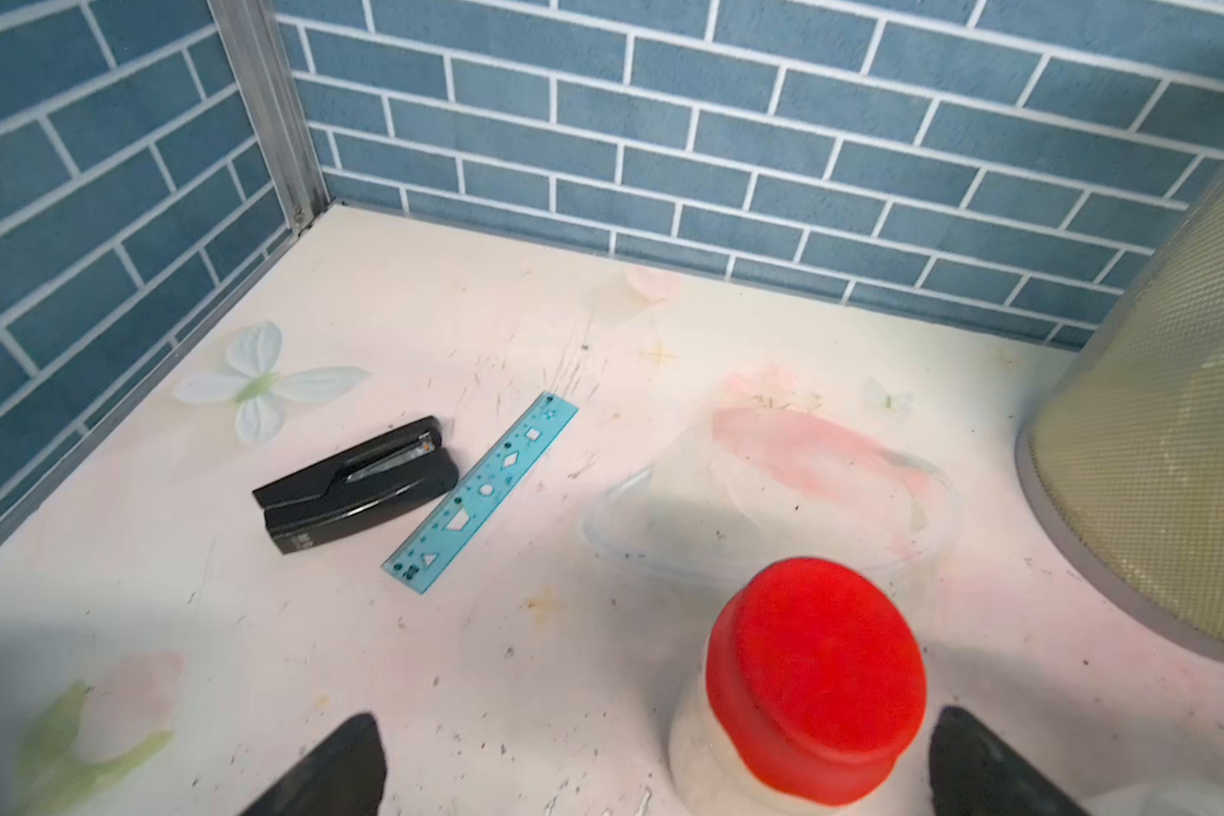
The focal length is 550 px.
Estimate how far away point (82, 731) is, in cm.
24.9
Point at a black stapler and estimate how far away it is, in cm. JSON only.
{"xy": [357, 484], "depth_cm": 32.1}
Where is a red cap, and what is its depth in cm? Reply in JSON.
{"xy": [815, 686], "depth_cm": 17.6}
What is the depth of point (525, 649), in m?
0.298
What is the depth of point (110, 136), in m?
0.393
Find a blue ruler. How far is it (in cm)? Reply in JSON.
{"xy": [481, 492], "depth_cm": 35.4}
